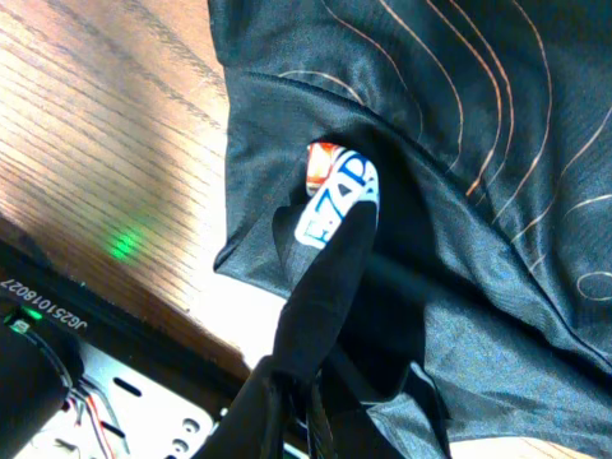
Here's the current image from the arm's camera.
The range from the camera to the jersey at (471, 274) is 6.0 in.
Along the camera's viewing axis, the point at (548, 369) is 6.1 in out.
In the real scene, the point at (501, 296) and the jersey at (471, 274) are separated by 0.5 in, point to point.
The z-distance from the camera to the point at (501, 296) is 6.0 in.
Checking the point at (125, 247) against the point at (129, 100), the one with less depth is the point at (129, 100).
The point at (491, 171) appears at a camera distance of 5.4 in.
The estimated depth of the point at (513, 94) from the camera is 5.0 in.
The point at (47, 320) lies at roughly 7.3 in from the camera.
